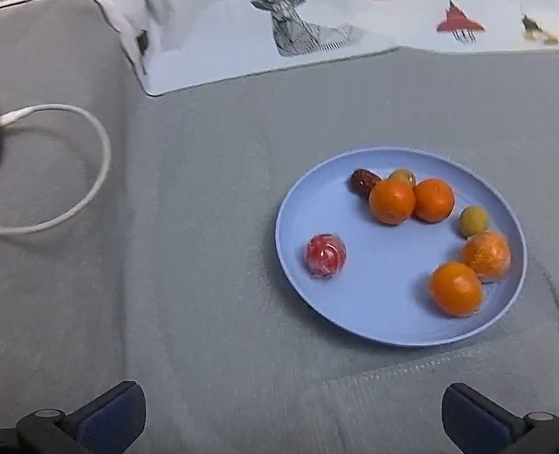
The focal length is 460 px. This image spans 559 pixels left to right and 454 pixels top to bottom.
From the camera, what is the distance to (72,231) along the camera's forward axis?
28.1cm

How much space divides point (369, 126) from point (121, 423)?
41.2 cm

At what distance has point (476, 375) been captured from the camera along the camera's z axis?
0.28m

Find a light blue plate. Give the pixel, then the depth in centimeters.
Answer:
(311,209), 38.3 centimeters

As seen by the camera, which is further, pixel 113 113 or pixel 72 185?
pixel 113 113

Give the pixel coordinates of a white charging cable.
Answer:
(107,153)

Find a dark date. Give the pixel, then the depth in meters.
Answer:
[362,182], 0.389 meters

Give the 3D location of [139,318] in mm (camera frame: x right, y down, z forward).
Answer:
(-109, 69, 335)

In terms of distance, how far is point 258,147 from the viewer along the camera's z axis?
1.514 ft

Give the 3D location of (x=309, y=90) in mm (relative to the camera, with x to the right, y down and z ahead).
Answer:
(35, -162, 522)

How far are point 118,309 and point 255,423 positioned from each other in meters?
0.13

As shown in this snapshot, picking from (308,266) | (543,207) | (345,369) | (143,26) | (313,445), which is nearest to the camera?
(313,445)

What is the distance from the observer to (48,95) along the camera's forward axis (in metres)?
0.31

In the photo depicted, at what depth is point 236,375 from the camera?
0.30 meters

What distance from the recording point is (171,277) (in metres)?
0.36

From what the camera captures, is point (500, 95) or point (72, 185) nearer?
point (72, 185)

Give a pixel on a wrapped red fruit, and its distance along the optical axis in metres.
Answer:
(326, 255), 0.335 metres

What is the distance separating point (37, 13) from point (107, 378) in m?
0.36

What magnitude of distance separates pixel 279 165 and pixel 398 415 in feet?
0.85

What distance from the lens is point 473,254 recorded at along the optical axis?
1.049ft

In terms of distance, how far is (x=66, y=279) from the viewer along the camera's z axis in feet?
0.86
